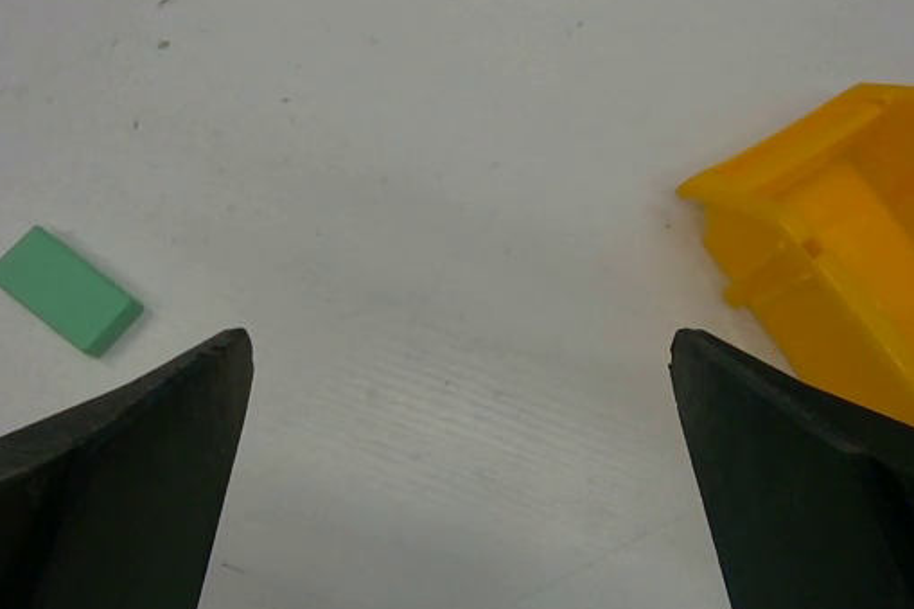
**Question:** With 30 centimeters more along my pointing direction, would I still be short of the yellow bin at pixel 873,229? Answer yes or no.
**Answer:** No.

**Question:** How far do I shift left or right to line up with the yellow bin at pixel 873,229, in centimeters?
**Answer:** 20.7 centimeters to the right.

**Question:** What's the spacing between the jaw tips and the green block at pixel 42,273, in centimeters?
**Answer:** 23.5 centimeters.

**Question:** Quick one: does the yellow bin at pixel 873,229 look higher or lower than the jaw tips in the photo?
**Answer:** Higher.

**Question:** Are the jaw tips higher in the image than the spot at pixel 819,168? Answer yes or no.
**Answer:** No.

